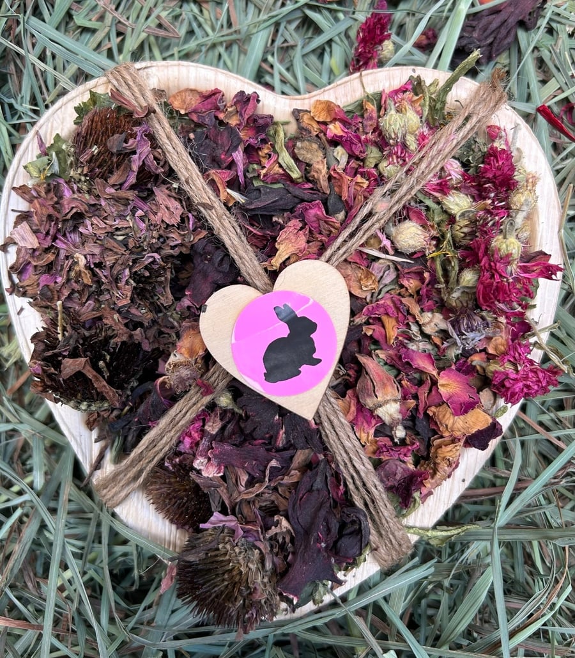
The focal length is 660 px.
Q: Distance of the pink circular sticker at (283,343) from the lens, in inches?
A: Measured from the camera, the pink circular sticker at (283,343) is 6.7 inches away.
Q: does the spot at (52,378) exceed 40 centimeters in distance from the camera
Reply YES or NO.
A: NO.
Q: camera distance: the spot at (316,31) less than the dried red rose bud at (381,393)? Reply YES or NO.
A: NO.
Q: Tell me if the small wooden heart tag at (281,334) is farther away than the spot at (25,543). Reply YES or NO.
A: NO.
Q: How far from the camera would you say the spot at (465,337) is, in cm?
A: The range from the camera to the spot at (465,337) is 17.5 centimeters.
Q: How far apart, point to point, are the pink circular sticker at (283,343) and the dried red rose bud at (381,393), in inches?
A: The pink circular sticker at (283,343) and the dried red rose bud at (381,393) sit about 1.1 inches from each other.
